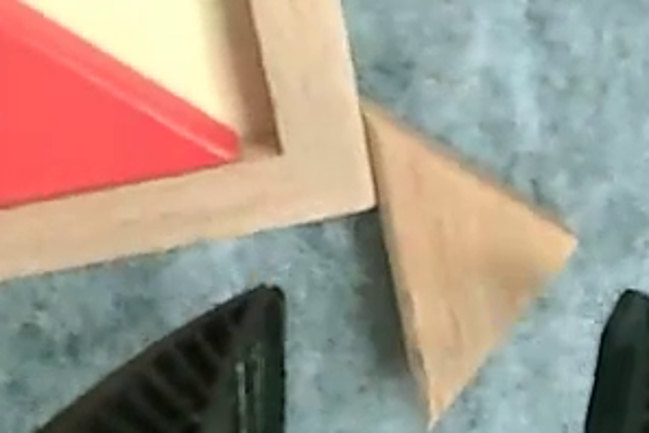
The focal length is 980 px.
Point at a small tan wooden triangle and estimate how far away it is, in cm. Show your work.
Position in the image: (468, 241)
Edges: (390, 265), (568, 228)
Span in the image = sqrt((568 - 390)**2 + (265 - 228)**2) = 182 px
Physical span ~ 2.4 cm
Distance = focal length * physical span / span in the image = 980 * 2.4 / 182 = 12.9 cm
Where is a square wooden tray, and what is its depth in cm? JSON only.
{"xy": [278, 25], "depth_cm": 11.5}
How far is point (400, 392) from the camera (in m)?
0.14
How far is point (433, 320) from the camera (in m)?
0.13
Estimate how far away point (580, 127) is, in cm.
13.2
